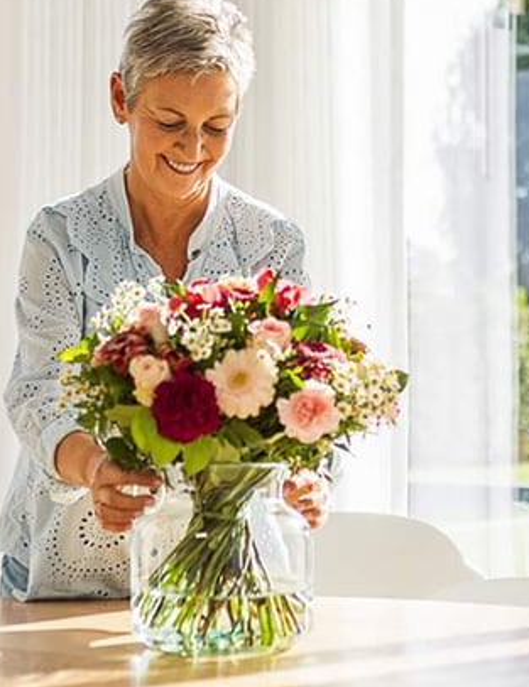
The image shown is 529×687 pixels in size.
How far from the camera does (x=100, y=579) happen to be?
8.57 feet

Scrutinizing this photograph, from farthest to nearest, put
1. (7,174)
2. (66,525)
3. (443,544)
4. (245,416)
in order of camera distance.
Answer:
(7,174)
(443,544)
(66,525)
(245,416)

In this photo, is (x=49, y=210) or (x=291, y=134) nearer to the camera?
(x=49, y=210)

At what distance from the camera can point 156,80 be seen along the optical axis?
2.61m

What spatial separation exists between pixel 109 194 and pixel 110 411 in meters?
0.68

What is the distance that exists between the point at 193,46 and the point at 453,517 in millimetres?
2002

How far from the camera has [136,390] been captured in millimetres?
2059

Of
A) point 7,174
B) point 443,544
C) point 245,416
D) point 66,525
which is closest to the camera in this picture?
point 245,416

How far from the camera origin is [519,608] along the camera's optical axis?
2583 mm

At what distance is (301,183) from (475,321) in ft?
1.69

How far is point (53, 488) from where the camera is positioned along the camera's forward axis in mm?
2529

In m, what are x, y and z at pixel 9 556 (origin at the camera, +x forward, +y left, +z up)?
(2.71, 0.37, -0.31)

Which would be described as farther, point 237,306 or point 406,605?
point 406,605

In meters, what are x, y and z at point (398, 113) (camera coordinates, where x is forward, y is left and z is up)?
(4.27, -0.30, 0.52)

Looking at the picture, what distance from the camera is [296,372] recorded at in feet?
6.81

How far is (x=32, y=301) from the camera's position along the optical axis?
2.61 metres

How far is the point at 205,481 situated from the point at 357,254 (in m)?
2.29

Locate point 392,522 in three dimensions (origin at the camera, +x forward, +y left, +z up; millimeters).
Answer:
(3232, -218, -304)

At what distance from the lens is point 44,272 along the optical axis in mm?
2618

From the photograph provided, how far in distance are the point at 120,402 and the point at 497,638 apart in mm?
554

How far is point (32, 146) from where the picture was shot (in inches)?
161

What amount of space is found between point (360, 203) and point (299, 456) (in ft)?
7.44
